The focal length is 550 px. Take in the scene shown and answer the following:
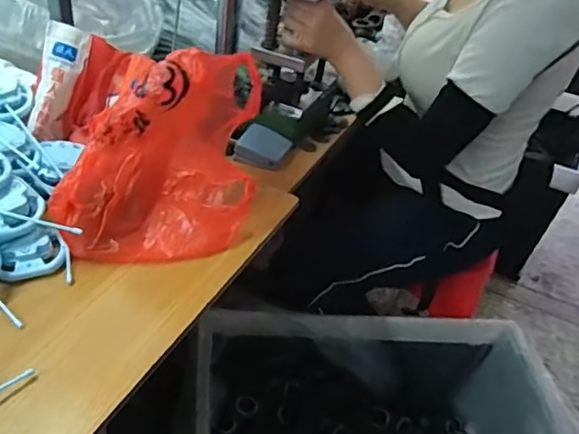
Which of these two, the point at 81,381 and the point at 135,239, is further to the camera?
the point at 135,239

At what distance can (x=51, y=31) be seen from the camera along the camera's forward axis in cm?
80.8

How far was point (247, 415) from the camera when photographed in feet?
3.426

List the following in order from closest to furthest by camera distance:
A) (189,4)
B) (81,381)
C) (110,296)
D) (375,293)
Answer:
1. (81,381)
2. (110,296)
3. (189,4)
4. (375,293)

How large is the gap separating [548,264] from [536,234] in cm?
42.8

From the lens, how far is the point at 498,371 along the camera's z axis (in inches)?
48.51

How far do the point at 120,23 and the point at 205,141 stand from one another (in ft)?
1.458

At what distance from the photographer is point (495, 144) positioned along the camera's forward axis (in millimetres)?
1087

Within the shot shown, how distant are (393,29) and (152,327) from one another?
3.395 feet

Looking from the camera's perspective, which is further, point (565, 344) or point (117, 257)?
point (565, 344)

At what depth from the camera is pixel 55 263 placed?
2.189ft

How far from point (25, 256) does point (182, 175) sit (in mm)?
235

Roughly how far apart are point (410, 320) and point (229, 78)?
2.214ft

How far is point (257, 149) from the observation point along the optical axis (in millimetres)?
977

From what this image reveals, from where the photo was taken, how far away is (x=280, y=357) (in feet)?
3.696

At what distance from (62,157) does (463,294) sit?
2.974ft

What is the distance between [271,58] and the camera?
39.40 inches

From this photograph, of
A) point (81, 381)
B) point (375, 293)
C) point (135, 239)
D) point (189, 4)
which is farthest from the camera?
point (375, 293)

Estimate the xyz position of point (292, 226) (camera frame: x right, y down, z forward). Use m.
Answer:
(0.001, 0.026, 1.279)

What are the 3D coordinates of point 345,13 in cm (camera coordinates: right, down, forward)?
(12.5, -48.6, 143.5)

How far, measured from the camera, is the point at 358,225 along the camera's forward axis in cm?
122.5

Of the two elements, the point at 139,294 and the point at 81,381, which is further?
the point at 139,294

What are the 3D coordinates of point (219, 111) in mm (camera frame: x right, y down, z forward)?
(-100, -143, 772)
